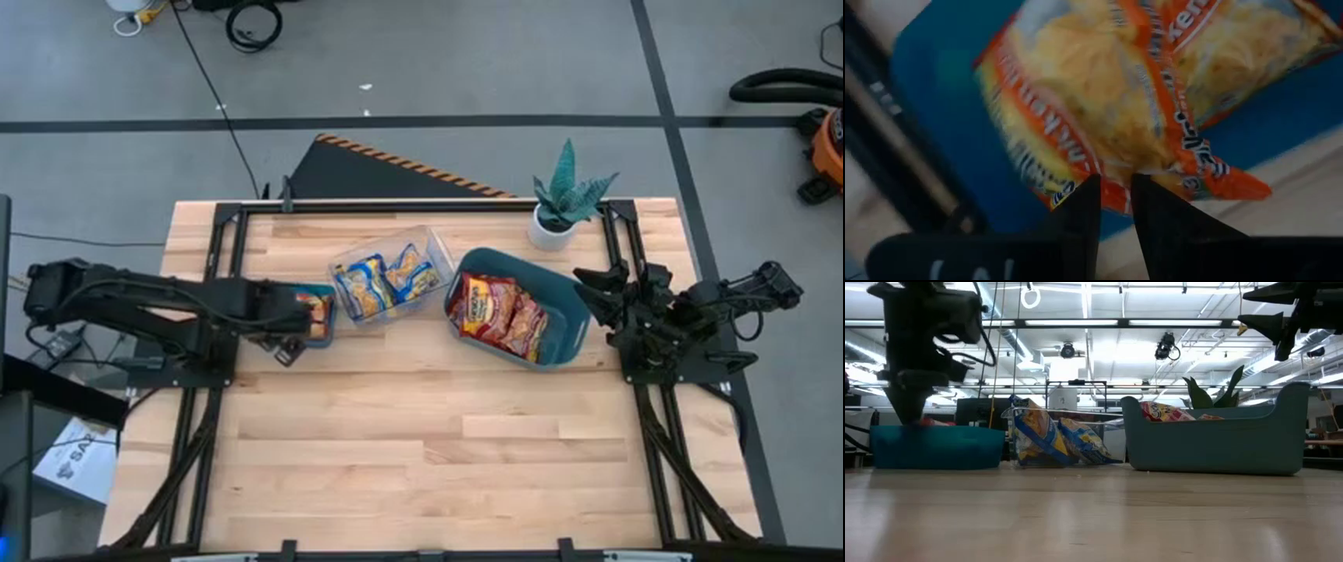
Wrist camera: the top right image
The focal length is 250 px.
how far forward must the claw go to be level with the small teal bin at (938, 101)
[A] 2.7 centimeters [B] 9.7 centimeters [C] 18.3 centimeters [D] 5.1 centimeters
B
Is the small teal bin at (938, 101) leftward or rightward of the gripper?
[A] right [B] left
B
